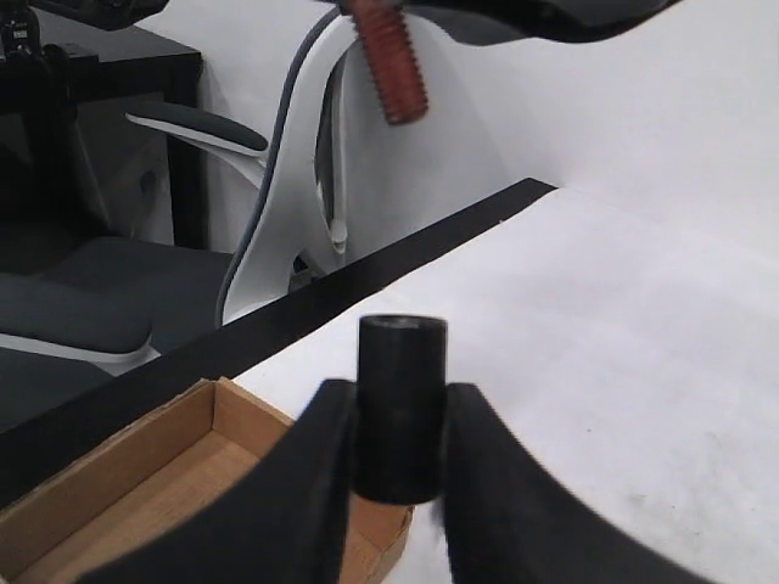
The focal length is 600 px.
Edge to edge, how wide is the black sleeve?
[A] 0.6 inches [B] 3.5 inches [C] 1.9 inches [D] 1.1 inches
A
How long would the black sleeve be if I held it up to a ruler?
[A] 1.3 inches [B] 2.2 inches
A
Please give distance of the cardboard box at pixel x=117, y=469 from the black sleeve at pixel x=402, y=397.
[A] 7.1 inches [B] 18.7 inches [C] 11.5 inches [D] 30.3 inches
C
Which one is more distant from the lens: the black sleeve or the cardboard box?
[A] the black sleeve [B] the cardboard box
B
